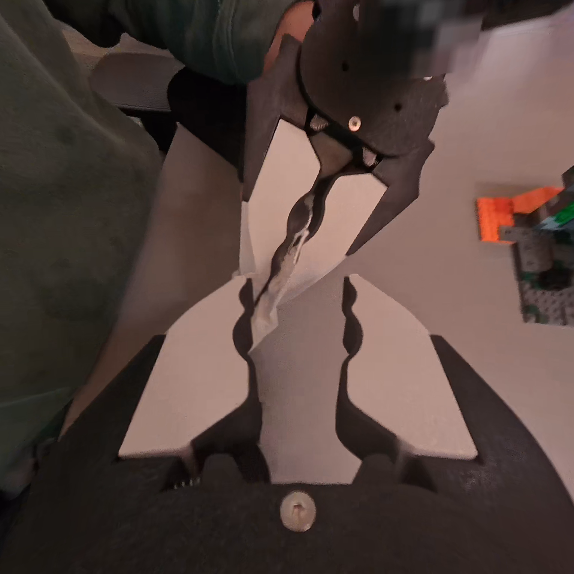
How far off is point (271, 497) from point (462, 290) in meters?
0.284

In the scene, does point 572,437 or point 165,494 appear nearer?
point 165,494

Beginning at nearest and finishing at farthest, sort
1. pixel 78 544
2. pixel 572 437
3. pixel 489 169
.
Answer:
1. pixel 78 544
2. pixel 572 437
3. pixel 489 169

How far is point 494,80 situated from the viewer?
365 mm

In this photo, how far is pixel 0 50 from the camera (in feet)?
0.584

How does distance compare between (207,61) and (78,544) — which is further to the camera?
(207,61)

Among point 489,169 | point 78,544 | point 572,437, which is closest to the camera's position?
point 78,544

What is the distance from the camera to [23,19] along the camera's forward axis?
0.206 meters

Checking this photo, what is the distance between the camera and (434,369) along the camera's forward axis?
79mm

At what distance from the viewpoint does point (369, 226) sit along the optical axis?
0.523ft

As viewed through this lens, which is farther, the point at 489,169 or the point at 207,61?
the point at 489,169

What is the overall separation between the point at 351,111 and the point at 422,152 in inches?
1.73

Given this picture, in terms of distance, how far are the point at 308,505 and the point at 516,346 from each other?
11.44 inches

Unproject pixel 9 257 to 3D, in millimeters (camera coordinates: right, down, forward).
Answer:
(-169, -17, 192)

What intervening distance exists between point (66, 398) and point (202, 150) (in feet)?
0.867

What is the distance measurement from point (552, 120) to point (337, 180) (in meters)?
0.368

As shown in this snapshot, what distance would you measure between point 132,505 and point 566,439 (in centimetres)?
32.4

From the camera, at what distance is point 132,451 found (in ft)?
0.203

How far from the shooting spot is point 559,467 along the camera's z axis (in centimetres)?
22.6

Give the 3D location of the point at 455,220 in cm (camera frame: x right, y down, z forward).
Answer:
(17.2, -6.7, 30.2)

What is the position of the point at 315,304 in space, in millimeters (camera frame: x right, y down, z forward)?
(27, 16, 275)

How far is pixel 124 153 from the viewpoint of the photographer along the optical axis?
0.861 ft

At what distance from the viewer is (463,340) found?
26.1 centimetres
